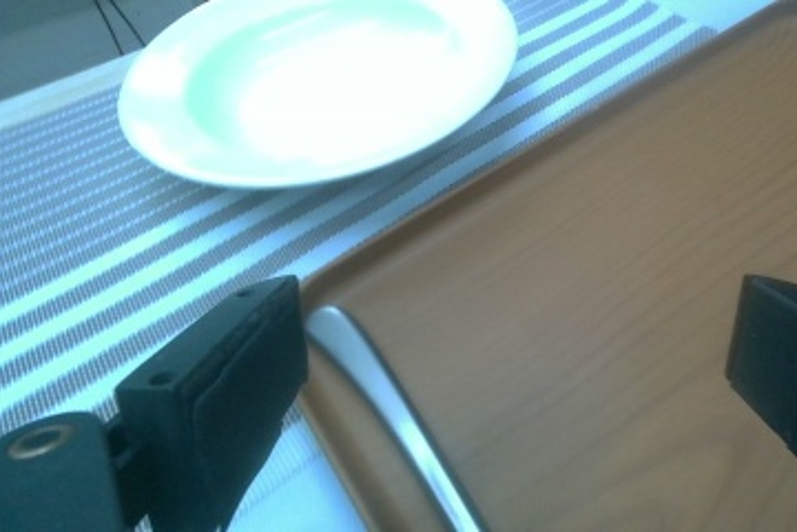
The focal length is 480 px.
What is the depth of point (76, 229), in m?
0.24
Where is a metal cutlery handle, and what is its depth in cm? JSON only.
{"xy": [335, 333], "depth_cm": 18.9}
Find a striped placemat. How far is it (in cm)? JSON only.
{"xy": [129, 244], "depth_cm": 23.0}
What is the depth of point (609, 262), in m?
0.20
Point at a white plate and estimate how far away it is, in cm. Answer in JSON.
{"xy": [286, 94], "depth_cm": 28.5}
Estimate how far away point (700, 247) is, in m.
0.21
